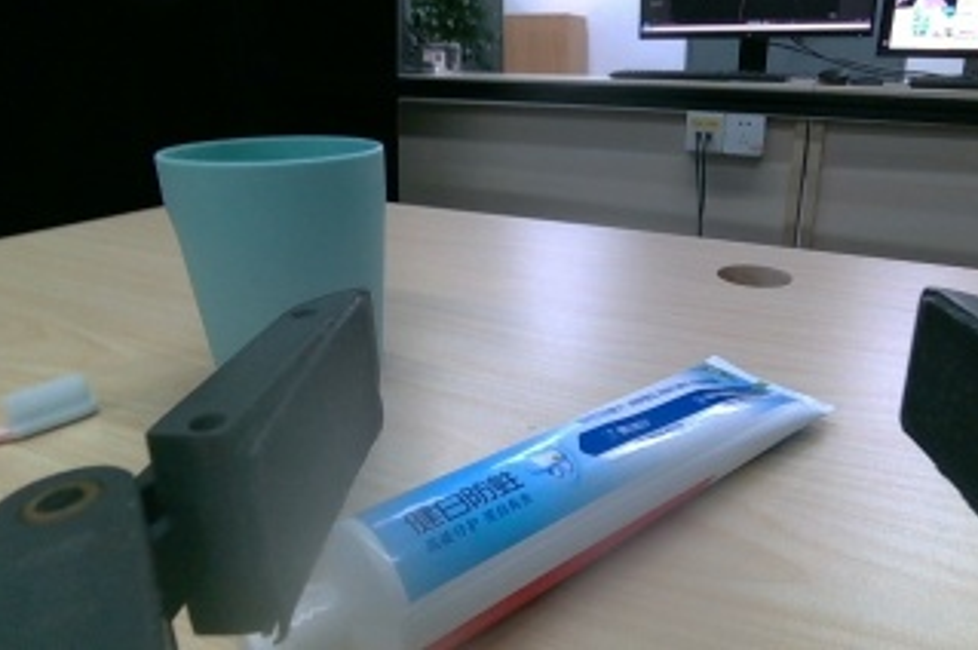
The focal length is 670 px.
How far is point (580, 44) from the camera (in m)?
2.310
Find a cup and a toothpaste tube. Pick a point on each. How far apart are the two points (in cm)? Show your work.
Cup: pixel (277, 197), depth ≈ 23.9 cm
Toothpaste tube: pixel (449, 553), depth ≈ 14.9 cm
Gap in the image plane ≈ 12.1 cm
Depth gap = 23.9 − 14.9 = 9.0 cm
Total distance = √(gap in the image plane² + depth gap²) = √(12.1² + 9.0²) = 15.1 cm
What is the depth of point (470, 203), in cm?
174.1
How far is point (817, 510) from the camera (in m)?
0.214
